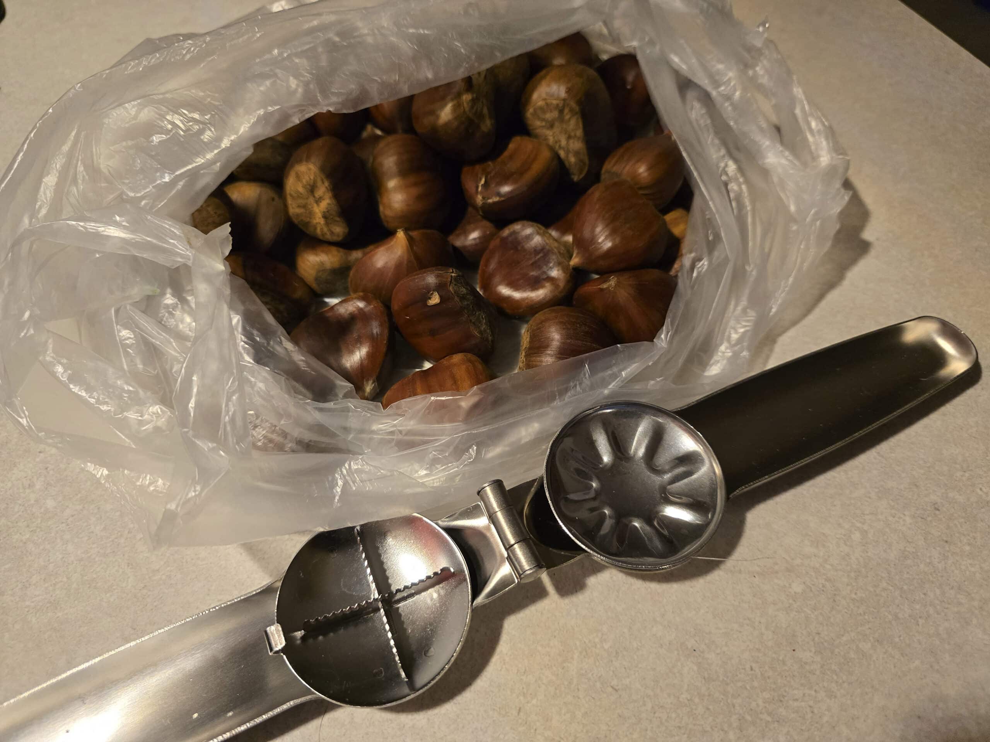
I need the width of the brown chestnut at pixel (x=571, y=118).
1.1in

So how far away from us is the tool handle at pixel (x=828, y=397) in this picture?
7.8in

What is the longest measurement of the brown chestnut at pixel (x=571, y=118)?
1.5in

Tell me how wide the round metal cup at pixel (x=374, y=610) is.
1.9in

